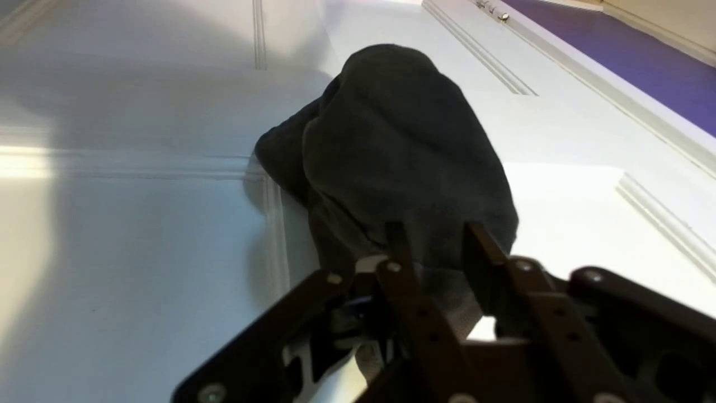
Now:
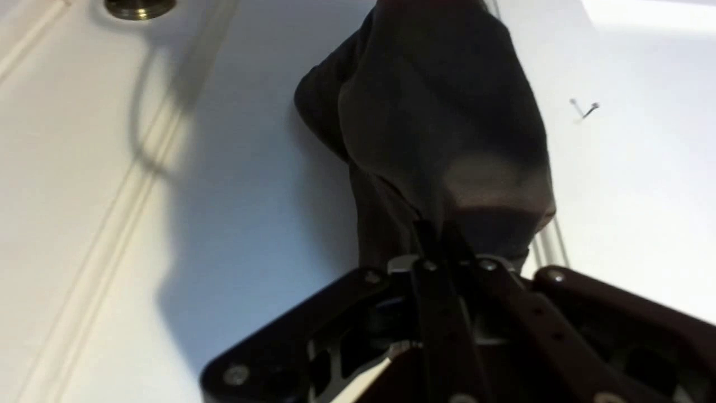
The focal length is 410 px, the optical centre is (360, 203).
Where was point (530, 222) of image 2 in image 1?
moved
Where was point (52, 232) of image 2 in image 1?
out of view
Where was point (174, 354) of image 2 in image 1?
out of view
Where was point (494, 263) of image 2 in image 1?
on the gripper
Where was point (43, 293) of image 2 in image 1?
out of view
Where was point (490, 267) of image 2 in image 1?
on the gripper
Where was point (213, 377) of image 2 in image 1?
on the gripper
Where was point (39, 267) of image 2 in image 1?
out of view
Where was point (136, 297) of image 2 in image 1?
out of view
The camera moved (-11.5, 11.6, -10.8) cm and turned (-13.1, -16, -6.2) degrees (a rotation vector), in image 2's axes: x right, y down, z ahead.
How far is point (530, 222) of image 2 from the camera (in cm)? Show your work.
Match in image 1: it moved, so can't triangulate
Estimated depth ≈ 16.0 cm
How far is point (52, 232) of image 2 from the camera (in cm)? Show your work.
Match in image 1: out of view, so can't triangulate
Estimated depth ≈ 26.3 cm
